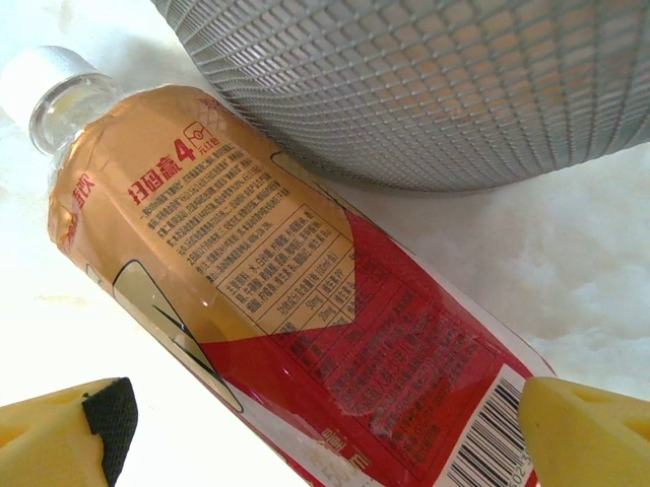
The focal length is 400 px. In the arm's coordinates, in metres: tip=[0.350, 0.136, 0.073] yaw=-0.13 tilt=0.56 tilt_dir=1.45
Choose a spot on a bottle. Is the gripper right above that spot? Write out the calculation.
Bottle: pixel (371, 374)
Where the gripper would land: (327, 398)
Error right in the picture ≈ 0.010 m
Error up in the picture ≈ 0.005 m
Picture right, in the arm's axes = (cos(yaw), sin(yaw)) = (cos(-0.13), sin(-0.13)) = (0.992, -0.130)
Picture up, in the arm's axes = (-sin(yaw), cos(yaw)) = (0.130, 0.992)
Move = error right × picture right + error up × picture up = 0.010 × (0.992, -0.130) + 0.005 × (0.130, 0.992) = (0.011, 0.004) m
New position = tip + move = (0.350, 0.136) + (0.011, 0.004) = (0.361, 0.140) m
Length of the move = √(0.011² + 0.004²) = 0.012 m
Lined up (within 0.02 m)? 0.012 < 0.02, so yes
